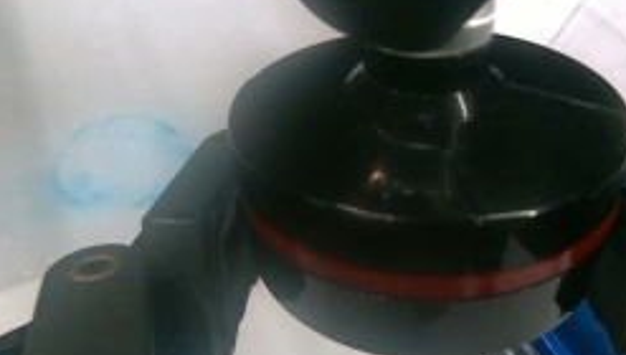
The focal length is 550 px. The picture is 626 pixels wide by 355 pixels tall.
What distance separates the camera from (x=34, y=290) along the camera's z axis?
17.5 centimetres

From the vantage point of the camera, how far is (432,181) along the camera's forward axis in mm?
72

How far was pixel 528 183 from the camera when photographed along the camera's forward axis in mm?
71

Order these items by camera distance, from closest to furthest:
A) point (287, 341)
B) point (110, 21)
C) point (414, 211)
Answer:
point (414, 211)
point (287, 341)
point (110, 21)

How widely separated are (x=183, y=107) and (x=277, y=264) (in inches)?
5.99

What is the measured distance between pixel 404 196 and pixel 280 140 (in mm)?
21

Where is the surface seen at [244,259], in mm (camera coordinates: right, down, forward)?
(-10, 13, 88)

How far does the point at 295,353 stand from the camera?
0.535 ft

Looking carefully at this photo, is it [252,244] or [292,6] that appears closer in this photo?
[252,244]

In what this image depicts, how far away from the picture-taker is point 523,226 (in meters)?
0.068

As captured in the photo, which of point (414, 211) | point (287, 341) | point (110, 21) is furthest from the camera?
point (110, 21)

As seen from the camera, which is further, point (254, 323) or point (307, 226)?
point (254, 323)

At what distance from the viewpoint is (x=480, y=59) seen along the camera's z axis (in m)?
0.076

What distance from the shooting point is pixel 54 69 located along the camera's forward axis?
23.3cm

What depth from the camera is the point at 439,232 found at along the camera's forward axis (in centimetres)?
6.8

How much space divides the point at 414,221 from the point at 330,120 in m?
0.022

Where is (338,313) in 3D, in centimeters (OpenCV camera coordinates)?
(0.4, 1.9, 8.0)

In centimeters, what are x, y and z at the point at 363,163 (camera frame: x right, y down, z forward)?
(0.7, -0.2, 7.5)

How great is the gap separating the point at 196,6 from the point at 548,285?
0.229m

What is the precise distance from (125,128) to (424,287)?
6.68 inches

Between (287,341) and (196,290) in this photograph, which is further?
(287,341)

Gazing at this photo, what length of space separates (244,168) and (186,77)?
163 mm

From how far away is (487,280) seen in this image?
71mm
